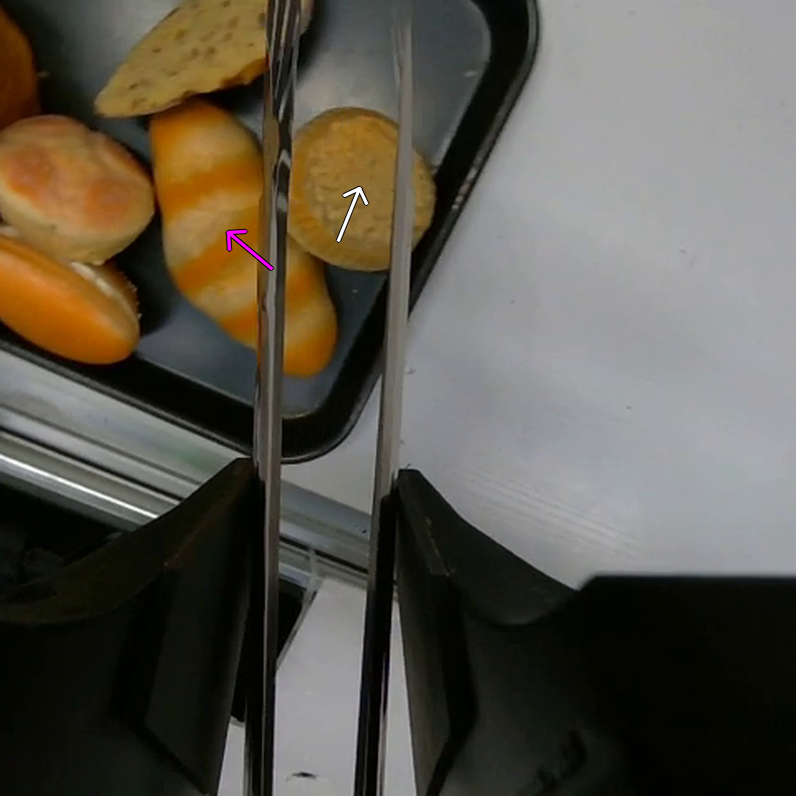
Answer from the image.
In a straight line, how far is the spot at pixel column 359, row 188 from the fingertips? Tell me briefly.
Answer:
About 15.0 centimeters straight-line.
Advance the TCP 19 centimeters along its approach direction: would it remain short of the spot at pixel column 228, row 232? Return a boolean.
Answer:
False
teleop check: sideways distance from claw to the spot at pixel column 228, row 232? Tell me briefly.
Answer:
It's 4.6 centimeters left.
